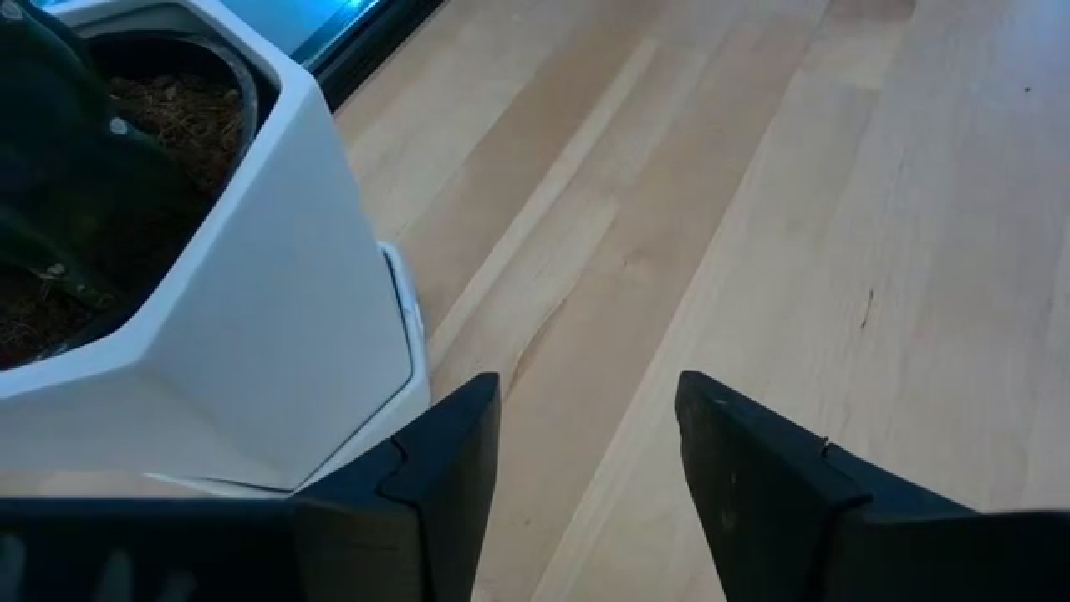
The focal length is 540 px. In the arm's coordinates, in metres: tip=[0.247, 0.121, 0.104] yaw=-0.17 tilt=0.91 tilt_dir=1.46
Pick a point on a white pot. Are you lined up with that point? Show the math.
White pot: at (258, 377)
Going straight down, the gripper lands at: (592, 515)
Gap right in the image ≈ -0.083 m
Gap up in the image ≈ 0.016 m
Image right, in the arm's axes = (cos(yaw), sin(yaw)) = (cos(-0.17), sin(-0.17)) = (0.986, -0.169)
Image up, in the arm's axes = (-sin(yaw), cos(yaw)) = (0.169, 0.986)
Move = gap right × image right + gap up × image up = -0.083 × (0.986, -0.169) + 0.016 × (0.169, 0.986) = (-0.079, 0.030) m
Goal = tip + move = (0.247, 0.121) + (-0.079, 0.030) = (0.168, 0.151) m
Length of the move = √((-0.079)² + 0.030²) = 0.085 m
Lined up (within 0.02 m)? 0.085 ≥ 0.02, so no
